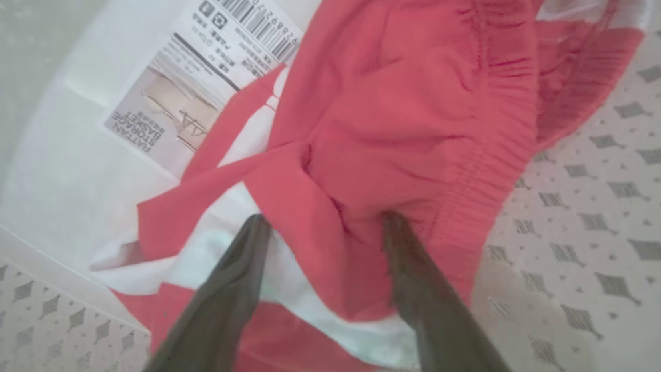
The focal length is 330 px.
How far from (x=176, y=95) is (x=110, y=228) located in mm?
71

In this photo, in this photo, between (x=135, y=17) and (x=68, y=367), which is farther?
(x=68, y=367)

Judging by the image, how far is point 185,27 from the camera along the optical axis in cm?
12.9

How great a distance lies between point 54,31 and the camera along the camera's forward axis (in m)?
0.118

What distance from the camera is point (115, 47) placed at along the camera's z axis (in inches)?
4.97

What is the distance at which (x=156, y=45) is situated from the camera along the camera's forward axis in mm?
129

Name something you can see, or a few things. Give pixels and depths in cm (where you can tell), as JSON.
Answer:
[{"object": "clothing", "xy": [391, 99]}, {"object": "label sticker", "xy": [191, 85], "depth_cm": 13.7}]

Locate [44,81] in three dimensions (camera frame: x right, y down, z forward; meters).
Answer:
(-0.112, -0.041, 0.124)

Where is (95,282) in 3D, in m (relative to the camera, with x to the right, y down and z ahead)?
(-0.118, 0.048, 0.161)

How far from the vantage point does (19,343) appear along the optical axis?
13.7cm

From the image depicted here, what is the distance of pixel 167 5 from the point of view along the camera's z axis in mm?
125

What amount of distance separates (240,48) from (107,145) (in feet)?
0.232

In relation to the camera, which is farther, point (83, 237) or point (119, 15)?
point (83, 237)

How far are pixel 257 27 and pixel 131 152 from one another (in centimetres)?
7.7

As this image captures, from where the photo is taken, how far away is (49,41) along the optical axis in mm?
119

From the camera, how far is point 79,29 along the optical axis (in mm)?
121
